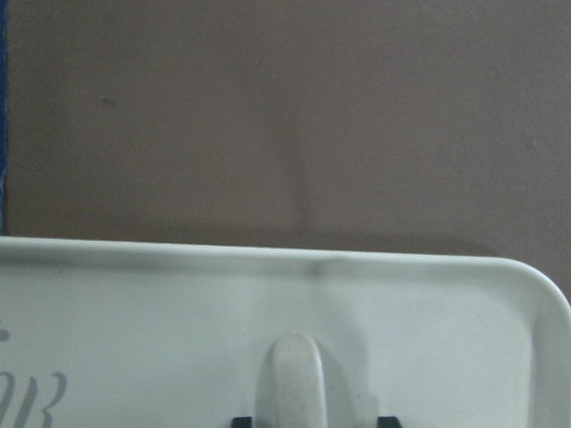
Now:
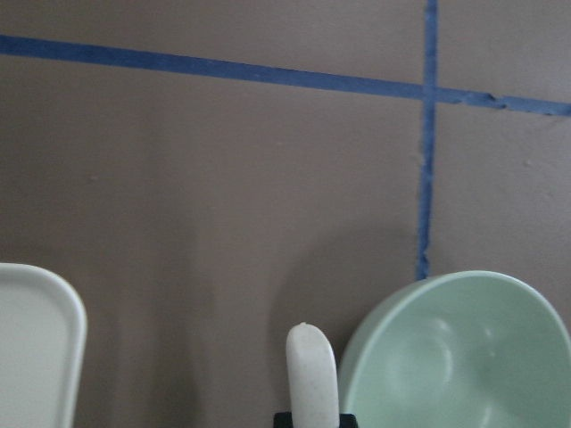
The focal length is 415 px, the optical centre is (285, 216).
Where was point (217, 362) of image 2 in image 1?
out of view
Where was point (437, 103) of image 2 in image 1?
out of view
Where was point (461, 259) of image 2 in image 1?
out of view
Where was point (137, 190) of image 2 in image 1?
out of view
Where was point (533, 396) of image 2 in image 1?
out of view
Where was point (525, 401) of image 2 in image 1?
out of view
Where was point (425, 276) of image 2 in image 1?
out of view
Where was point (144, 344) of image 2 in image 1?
out of view
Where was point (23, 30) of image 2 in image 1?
out of view
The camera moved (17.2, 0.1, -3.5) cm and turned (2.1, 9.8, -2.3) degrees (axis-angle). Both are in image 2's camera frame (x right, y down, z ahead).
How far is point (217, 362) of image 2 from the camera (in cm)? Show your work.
Match in image 1: out of view, so can't triangulate
Estimated depth ≈ 23.1 cm
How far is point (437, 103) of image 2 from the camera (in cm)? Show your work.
Match in image 1: out of view, so can't triangulate
Estimated depth ≈ 27.1 cm
